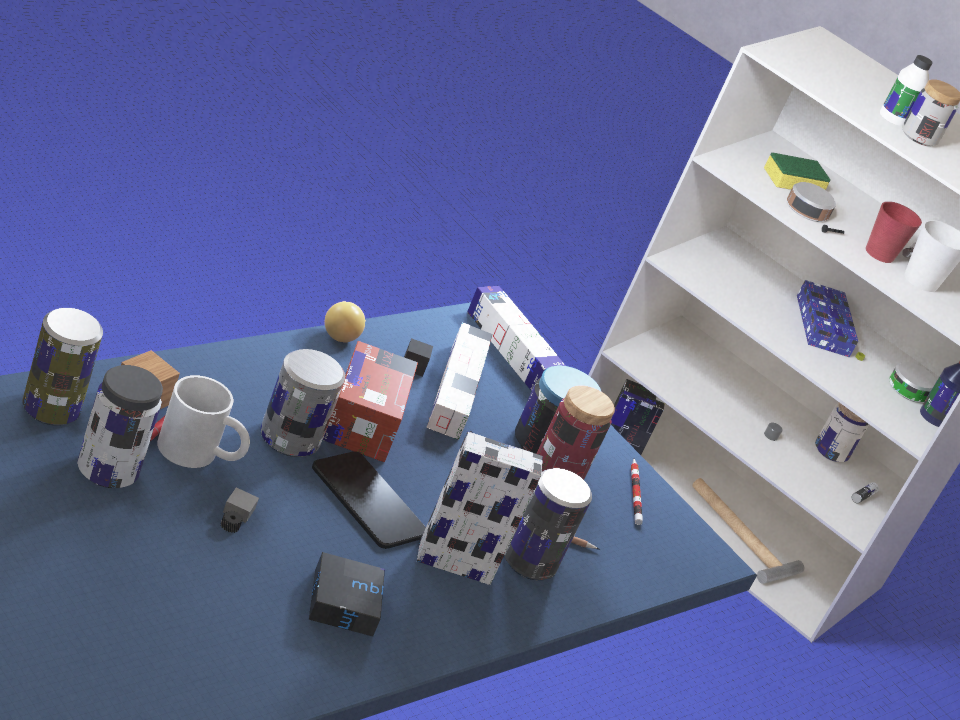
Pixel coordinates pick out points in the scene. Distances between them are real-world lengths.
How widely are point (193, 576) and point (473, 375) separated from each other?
0.546 metres

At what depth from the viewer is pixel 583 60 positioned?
17.660 ft

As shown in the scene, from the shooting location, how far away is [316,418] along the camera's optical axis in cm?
216.1

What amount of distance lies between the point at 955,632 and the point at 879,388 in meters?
0.608

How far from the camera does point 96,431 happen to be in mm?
2001

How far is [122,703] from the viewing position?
1.802m

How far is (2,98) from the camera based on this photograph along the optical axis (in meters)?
4.141

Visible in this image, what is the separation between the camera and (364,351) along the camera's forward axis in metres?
2.294

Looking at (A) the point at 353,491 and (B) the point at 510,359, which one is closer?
(A) the point at 353,491

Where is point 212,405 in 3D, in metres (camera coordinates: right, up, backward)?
(-0.307, -0.052, -2.139)

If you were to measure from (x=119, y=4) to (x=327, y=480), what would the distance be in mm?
2818

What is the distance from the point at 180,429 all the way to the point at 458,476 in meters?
0.318

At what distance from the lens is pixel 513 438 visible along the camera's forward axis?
7.790 ft

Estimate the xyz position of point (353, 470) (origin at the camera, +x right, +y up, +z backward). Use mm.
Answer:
(-149, -130, -2198)

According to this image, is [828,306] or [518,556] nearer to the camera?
[518,556]

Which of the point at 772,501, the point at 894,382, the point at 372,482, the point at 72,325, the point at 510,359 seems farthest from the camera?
the point at 772,501

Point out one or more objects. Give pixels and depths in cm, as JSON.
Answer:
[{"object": "box", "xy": [371, 401], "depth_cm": 221.6}, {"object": "jar", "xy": [120, 426], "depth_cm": 198.6}]

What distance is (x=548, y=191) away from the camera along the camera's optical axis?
4665mm
